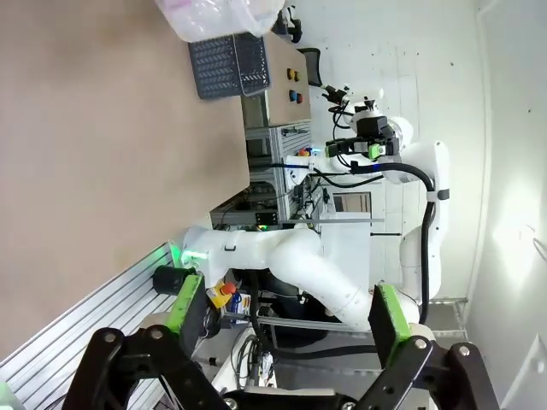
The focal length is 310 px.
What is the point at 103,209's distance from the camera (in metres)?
0.469

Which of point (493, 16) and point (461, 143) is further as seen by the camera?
point (461, 143)

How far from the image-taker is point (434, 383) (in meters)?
0.084

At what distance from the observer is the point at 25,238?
323 mm

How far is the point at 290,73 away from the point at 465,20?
2153 millimetres

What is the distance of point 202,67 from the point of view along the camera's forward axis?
704 mm

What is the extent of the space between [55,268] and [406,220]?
126.14 inches

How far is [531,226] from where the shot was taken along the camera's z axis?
6.139 feet

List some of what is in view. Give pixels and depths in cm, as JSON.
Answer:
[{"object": "dark basket", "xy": [229, 64], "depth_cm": 67.6}]

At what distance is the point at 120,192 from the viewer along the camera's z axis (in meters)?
0.507

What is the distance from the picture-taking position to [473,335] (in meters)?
2.879

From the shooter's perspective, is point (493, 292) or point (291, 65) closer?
point (291, 65)

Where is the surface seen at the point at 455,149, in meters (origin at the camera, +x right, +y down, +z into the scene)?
(1.862, -0.606, 2.739)

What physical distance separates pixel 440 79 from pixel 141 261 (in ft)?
10.053

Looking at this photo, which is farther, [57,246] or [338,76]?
[338,76]

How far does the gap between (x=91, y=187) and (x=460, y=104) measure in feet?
10.545

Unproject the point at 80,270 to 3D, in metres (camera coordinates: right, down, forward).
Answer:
(-0.304, 0.096, 0.417)

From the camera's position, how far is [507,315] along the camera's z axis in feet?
7.041
